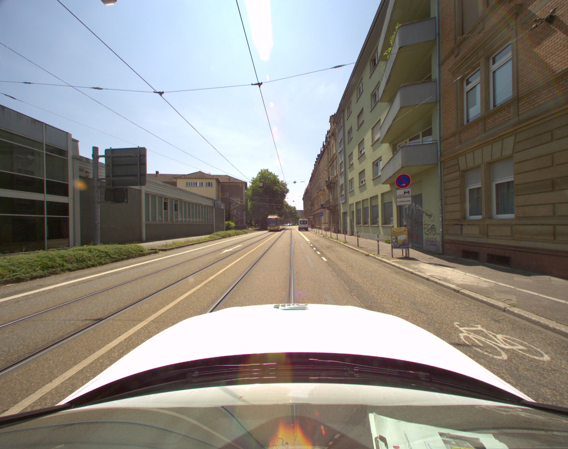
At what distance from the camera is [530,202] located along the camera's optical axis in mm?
5892

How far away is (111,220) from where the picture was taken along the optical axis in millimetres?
15827

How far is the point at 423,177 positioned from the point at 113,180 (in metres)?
18.6

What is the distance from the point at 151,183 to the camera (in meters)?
20.5

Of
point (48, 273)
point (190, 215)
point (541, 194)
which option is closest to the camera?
point (541, 194)

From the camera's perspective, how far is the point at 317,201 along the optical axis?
5007 centimetres

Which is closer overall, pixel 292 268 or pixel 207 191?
pixel 292 268

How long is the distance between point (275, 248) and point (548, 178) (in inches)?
451

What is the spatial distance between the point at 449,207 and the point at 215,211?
3494cm

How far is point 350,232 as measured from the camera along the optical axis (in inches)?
946

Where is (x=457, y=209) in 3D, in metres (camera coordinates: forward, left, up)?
(8.49, -6.77, 0.56)

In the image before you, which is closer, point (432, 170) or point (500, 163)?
point (500, 163)

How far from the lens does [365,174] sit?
1882 centimetres

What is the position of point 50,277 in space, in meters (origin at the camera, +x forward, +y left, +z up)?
(6.97, 7.79, -1.75)

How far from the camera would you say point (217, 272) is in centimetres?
690

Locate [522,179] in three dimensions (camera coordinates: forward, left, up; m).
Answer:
(6.08, -6.72, 1.23)

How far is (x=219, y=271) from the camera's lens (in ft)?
22.5

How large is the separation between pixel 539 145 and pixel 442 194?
12.3 ft

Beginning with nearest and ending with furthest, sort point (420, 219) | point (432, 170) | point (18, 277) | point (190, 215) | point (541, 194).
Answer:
point (541, 194) < point (18, 277) < point (432, 170) < point (420, 219) < point (190, 215)

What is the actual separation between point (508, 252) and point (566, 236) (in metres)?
1.47

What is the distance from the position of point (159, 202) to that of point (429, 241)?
76.0 ft

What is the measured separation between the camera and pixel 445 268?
6705 millimetres

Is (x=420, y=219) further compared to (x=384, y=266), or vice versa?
(x=420, y=219)
